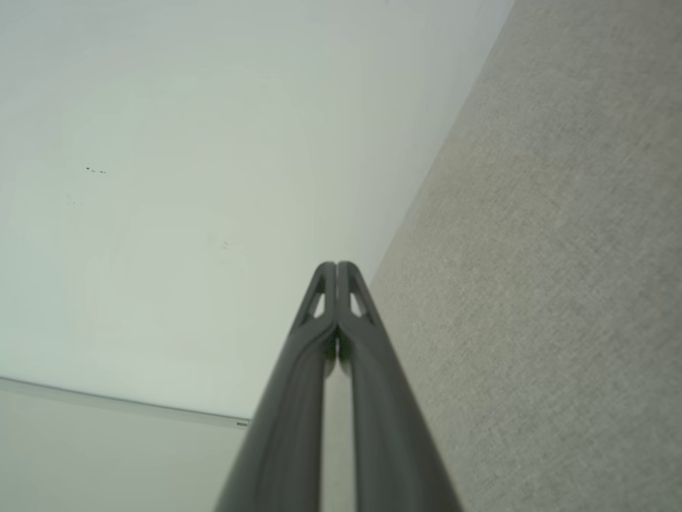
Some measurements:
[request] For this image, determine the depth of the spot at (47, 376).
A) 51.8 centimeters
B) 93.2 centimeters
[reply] B)
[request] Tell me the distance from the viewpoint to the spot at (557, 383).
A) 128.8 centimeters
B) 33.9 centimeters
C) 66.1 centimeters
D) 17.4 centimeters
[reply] D)
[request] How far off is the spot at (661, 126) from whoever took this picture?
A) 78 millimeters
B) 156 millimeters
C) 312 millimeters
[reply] B)
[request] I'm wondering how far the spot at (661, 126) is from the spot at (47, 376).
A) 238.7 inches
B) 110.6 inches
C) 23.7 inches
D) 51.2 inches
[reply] D)
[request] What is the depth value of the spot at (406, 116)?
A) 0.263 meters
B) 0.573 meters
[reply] B)
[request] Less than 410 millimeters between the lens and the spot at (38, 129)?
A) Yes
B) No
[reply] B)
